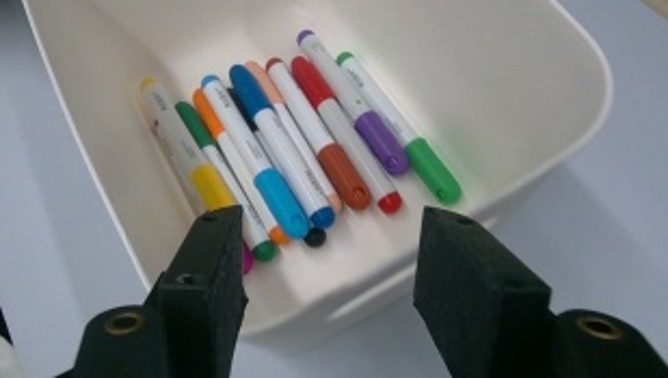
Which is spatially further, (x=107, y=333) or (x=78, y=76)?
(x=78, y=76)

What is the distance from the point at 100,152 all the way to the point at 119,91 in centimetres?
13.7

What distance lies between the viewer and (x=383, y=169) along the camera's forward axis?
312 millimetres

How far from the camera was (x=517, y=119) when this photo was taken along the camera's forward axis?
24.3 centimetres

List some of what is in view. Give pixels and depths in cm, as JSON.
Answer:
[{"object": "bin", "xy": [519, 46], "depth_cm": 21.9}]

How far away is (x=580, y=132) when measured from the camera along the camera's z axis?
0.585 ft

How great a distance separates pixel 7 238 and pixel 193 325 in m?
0.320

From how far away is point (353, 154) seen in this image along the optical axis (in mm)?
310

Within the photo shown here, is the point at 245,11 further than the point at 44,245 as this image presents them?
Yes

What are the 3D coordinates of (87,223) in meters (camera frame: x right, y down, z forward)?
(-0.175, 0.024, 0.315)

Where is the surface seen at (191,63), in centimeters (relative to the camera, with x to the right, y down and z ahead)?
(-11.1, -9.7, 35.8)

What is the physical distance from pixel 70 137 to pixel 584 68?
0.336m

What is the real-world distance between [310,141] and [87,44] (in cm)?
14.8

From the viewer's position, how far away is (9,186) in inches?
12.92

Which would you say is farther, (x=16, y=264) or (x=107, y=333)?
(x=16, y=264)

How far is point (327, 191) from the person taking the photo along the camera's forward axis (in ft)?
0.968

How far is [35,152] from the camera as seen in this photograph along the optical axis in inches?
13.38

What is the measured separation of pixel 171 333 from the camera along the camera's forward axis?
7.1 cm
